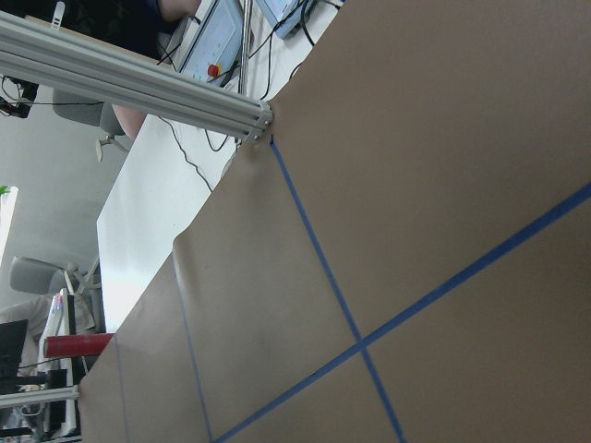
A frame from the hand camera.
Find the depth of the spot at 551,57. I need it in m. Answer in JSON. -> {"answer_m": 0.366}
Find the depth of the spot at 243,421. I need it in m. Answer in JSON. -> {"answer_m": 0.661}
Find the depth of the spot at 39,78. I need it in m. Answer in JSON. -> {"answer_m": 0.502}
